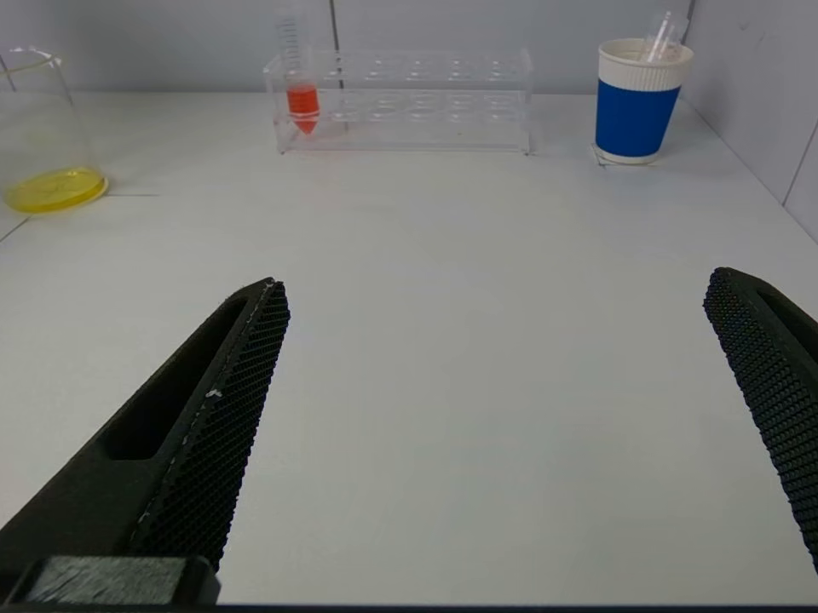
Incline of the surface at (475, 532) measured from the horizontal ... 0 deg
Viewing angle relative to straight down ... 51 deg
